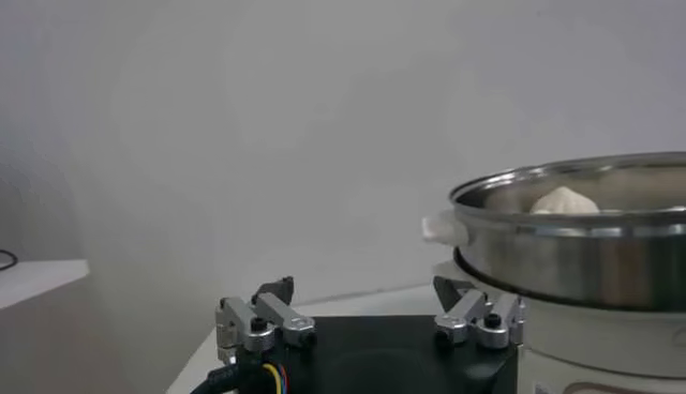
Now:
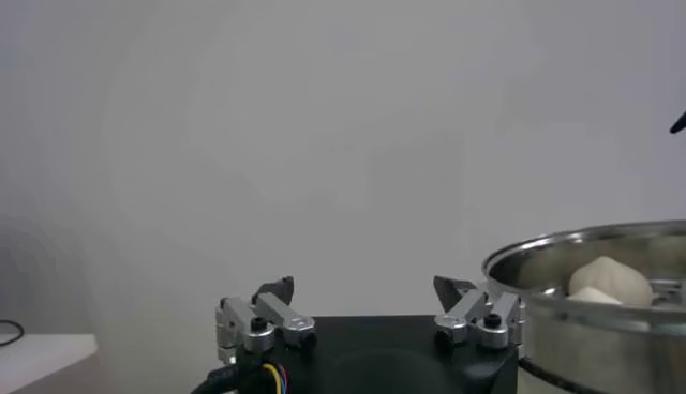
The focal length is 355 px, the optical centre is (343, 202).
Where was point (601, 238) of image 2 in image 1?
[561, 172]
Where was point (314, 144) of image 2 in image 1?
[295, 81]
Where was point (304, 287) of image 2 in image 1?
[287, 223]
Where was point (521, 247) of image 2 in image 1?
[488, 180]
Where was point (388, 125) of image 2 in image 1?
[369, 63]
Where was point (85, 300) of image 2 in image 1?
[73, 235]
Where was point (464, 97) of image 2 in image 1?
[446, 35]
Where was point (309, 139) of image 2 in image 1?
[290, 76]
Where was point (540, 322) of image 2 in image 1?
[492, 235]
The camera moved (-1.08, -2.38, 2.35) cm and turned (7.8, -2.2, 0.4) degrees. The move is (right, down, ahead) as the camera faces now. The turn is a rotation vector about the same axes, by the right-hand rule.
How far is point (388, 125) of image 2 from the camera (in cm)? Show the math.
Match in image 1: (369, 63)
Lens distortion: small
Corrected for the turn = (369, 63) rotated by (-7.8, 2.2, -0.4) degrees = (381, 116)
Disparity in y = 116 - 125 = -9 px, too small to triangulate
Depth ≈ 62.4 cm
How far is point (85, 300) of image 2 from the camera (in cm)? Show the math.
Match in image 1: (73, 235)
Lens distortion: small
Corrected for the turn = (73, 235) rotated by (-7.8, 2.2, -0.4) degrees = (89, 285)
Disparity in y = 285 - 300 = -15 px
Pixels from centre = 285 - 202 = 83 px
Depth = (focal length * move down - pixels from centre * move ahead) / disparity = (355 * (-2.38) - 83 * 2.35) / (-15) = (-844.9 - 195.05) / (-15) = -1039.95 / (-15) = 69.3 cm
